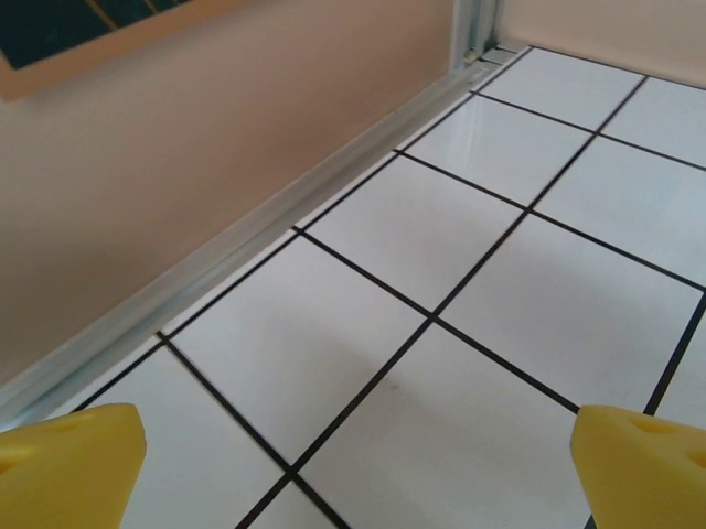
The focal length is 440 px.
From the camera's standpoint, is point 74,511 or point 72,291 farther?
point 72,291

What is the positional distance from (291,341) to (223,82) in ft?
0.55

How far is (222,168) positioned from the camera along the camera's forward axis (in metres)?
0.29

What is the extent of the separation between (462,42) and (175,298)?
0.38 meters

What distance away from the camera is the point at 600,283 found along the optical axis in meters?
0.23

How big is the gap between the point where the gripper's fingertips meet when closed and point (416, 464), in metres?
0.10

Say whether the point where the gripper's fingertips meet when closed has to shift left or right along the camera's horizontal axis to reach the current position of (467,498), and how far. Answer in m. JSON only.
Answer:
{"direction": "right", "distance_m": 0.044}

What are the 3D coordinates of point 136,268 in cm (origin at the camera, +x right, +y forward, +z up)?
(-13.3, 27.0, -0.1)

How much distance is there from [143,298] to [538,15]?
17.02 inches

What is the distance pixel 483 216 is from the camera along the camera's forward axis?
267 millimetres

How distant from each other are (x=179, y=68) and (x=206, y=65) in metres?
0.02

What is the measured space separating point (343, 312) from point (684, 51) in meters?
0.37

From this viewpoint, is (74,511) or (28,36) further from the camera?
(28,36)

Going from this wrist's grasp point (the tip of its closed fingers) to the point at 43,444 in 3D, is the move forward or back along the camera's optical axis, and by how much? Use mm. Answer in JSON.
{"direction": "back", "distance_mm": 20}

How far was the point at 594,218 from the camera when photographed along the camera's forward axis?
0.26 meters

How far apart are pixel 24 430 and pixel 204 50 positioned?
23.6 cm

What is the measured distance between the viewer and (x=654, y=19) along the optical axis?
1.177 ft

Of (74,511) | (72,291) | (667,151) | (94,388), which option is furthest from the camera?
(667,151)

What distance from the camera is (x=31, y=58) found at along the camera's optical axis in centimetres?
20.0

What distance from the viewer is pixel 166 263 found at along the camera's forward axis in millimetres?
282

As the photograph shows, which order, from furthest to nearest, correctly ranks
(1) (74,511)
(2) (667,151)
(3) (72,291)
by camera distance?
(2) (667,151) → (3) (72,291) → (1) (74,511)

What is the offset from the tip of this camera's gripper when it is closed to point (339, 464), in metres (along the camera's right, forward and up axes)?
(-0.006, 0.088, -0.048)

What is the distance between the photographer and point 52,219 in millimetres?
231

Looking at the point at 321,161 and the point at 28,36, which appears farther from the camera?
the point at 321,161

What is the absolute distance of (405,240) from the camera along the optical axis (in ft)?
0.85

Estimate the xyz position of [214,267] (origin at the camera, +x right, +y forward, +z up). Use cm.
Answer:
(-8.7, 27.7, 0.0)

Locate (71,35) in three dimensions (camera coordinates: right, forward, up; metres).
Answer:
(-0.134, 0.206, 0.111)
